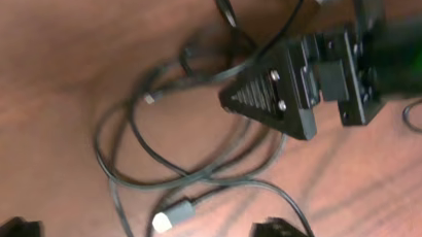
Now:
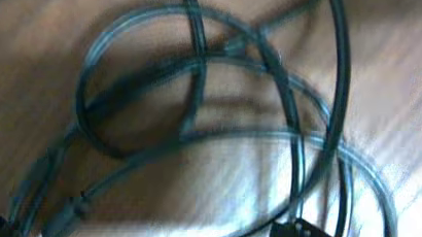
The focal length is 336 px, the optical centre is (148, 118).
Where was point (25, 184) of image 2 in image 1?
[147, 76]
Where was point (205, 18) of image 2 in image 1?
[240, 37]
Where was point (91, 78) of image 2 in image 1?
[187, 44]
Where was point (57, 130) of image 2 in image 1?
[167, 59]
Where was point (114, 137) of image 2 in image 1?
[189, 70]
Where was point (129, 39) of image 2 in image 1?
[207, 35]
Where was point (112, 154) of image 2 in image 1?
[186, 75]
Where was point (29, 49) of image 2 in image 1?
[166, 26]
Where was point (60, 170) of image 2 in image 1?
[163, 75]
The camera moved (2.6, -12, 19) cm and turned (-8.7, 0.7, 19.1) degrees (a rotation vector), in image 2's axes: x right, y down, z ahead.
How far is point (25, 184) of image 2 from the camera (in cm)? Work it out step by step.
Match in image 1: (147, 76)
Lens distortion: small
Without the rotation = (147, 76) rotated by (8.7, -0.7, -19.1) degrees = (120, 27)
Shift in y = 27 - 184 = -157 px
Pixels from centre = 27 - 118 = -91 px
Depth = (focal length * move down - pixels from centre * move ahead) / shift = (336 * (-12) - (-91) * 19) / (-157) = (-4032 - (-1729)) / (-157) = -2303 / (-157) = 14.7 cm
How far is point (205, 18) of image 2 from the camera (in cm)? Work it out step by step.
Match in image 1: (240, 37)
Lens distortion: small
Without the rotation = (240, 37) rotated by (8.7, -0.7, -19.1) degrees = (199, -45)
Shift in y = -45 - 18 = -63 px
Pixels from centre = -45 - 118 = -163 px
Depth = (focal length * move down - pixels from centre * move ahead) / shift = (336 * (-12) - (-163) * 19) / (-63) = (-4032 - (-3097)) / (-63) = -935 / (-63) = 14.8 cm
